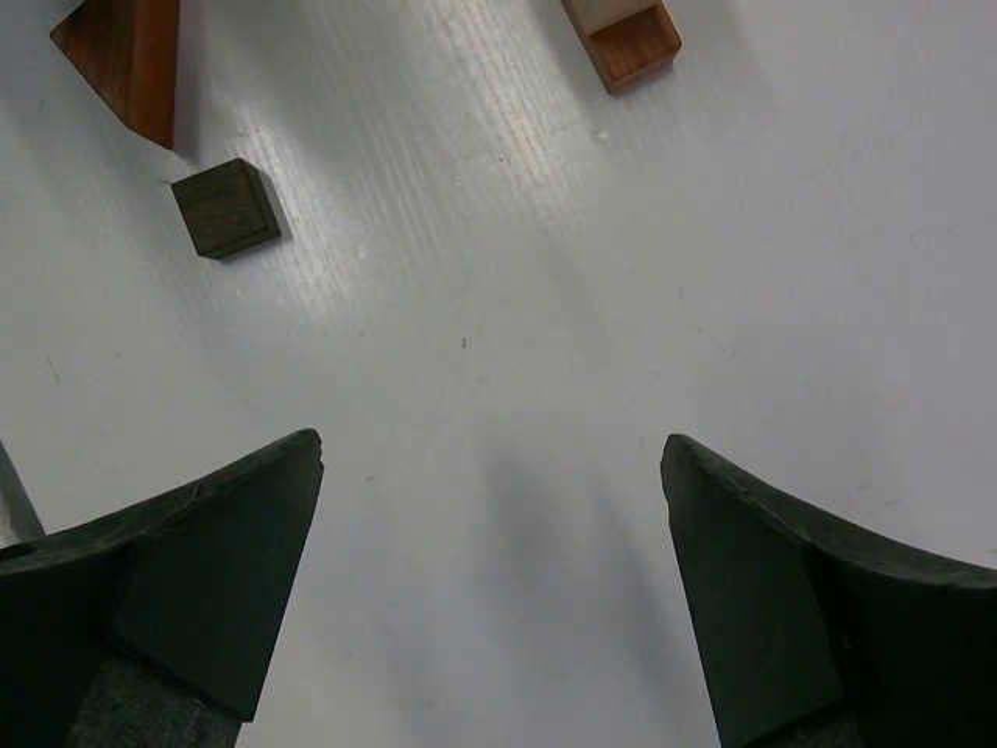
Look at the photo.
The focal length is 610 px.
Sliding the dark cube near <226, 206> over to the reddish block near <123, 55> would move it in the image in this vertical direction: up.
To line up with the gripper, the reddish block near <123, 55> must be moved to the right in this image.
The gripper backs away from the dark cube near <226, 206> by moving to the right.
